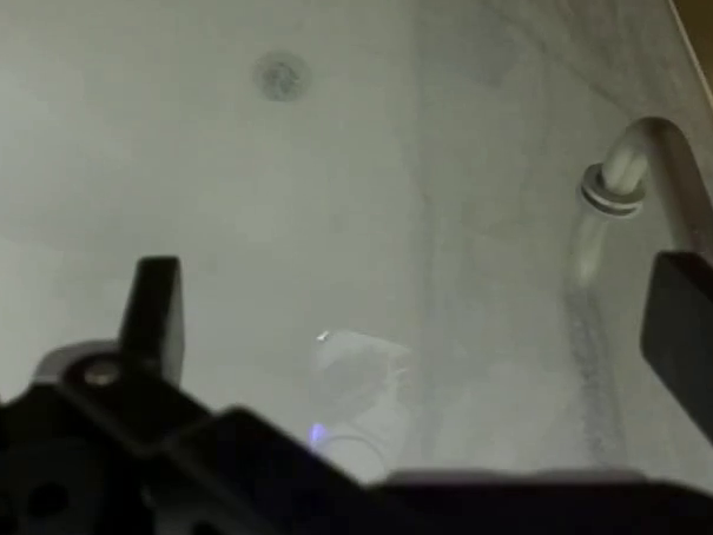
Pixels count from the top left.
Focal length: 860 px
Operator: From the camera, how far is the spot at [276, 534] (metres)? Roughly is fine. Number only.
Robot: 0.08
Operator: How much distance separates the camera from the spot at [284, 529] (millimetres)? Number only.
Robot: 83
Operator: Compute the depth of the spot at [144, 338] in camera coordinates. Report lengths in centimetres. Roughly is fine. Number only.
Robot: 13
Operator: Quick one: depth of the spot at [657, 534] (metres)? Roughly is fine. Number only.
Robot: 0.10
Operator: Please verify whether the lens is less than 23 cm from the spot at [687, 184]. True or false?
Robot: false
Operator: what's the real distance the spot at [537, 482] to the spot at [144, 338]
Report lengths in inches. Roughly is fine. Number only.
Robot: 2
